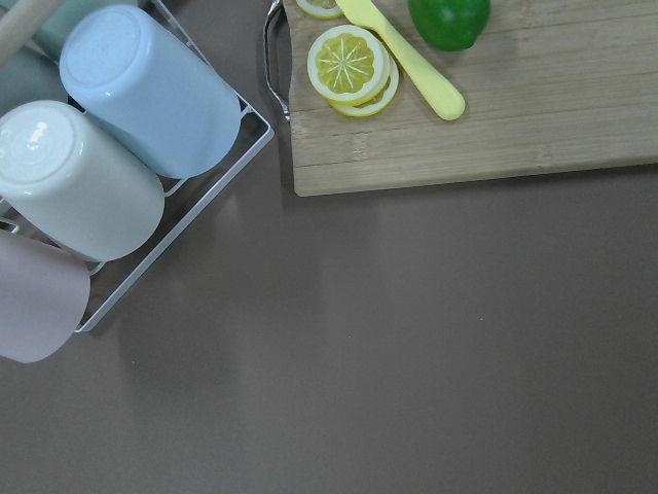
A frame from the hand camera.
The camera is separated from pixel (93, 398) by 38.8cm.
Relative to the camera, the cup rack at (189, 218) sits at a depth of 38.8cm.
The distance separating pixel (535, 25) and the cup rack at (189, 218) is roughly 31.0cm.
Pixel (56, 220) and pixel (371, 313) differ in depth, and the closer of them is pixel (56, 220).
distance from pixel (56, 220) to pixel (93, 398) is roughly 19.6cm
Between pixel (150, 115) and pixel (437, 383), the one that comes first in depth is pixel (150, 115).
